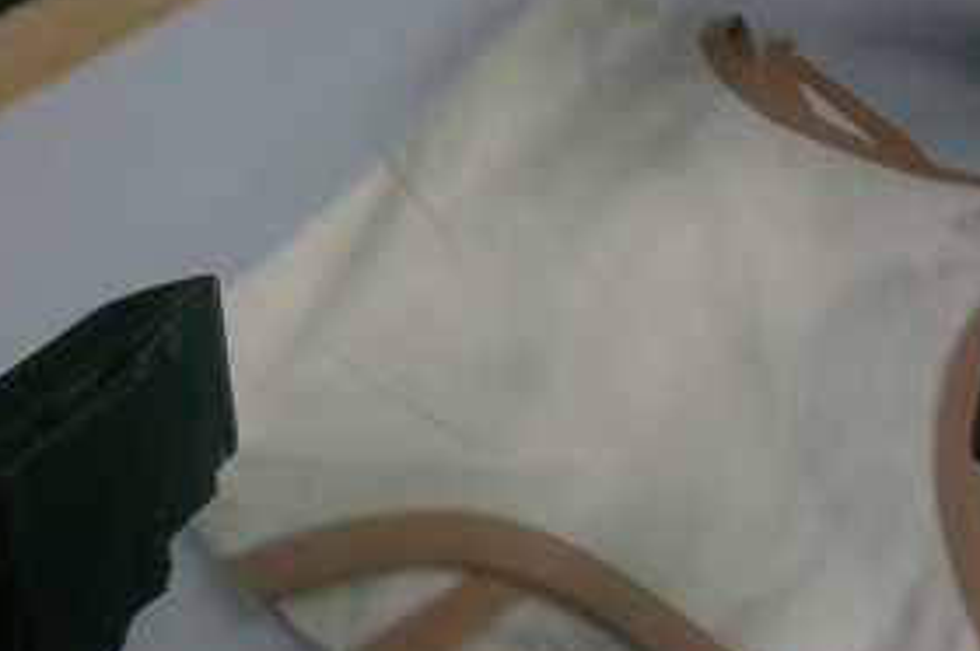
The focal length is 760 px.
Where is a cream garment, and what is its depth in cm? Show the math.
Location: (596, 341)
Edge pixels: (255, 270), (940, 412)
Apparent span = sqrt((940 - 255)^2 + (412 - 270)^2) = 700 px
Actual span ≈ 21.1 cm
Distance from the camera = focal length * actual span / apparent span = 760 * 21.1 / 700 = 22.9 cm
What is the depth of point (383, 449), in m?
0.204
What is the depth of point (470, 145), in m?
0.284
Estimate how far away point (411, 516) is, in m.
0.189
